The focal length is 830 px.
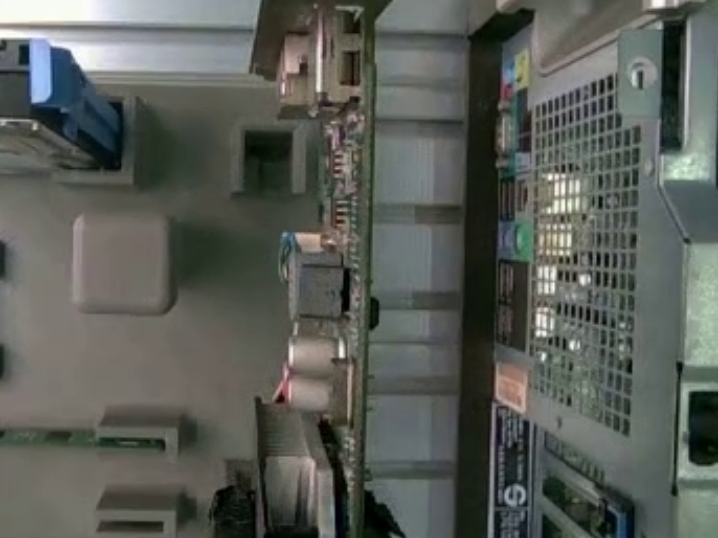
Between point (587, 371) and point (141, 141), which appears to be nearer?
point (587, 371)

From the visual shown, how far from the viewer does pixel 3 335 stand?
1.160ft

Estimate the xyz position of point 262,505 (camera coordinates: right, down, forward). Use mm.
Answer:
(-15, 36, 125)

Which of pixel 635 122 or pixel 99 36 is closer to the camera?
pixel 635 122

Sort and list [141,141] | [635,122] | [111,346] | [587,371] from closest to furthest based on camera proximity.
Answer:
[635,122] → [587,371] → [141,141] → [111,346]

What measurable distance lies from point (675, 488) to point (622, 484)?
3.0 cm

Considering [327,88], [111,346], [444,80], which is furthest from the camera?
[444,80]

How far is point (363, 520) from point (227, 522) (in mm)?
26

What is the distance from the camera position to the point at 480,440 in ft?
1.242

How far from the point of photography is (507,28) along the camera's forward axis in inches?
13.80

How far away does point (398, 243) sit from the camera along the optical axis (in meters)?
0.386

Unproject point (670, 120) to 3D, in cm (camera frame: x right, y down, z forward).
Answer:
(8.6, -4.2, 24.2)

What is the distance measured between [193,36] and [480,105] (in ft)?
0.433

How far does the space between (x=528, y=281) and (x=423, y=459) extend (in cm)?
10.5

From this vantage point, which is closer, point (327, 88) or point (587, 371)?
point (327, 88)

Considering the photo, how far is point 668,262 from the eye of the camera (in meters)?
0.233

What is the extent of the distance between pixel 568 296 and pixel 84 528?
0.762ft

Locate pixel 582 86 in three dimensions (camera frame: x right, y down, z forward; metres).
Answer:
(0.075, -0.062, 0.290)

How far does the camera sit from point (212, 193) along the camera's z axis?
0.366 meters

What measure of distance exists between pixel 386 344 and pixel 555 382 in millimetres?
98

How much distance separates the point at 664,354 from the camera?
235mm

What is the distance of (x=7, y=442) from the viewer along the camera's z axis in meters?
0.335

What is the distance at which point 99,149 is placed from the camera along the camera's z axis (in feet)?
0.959
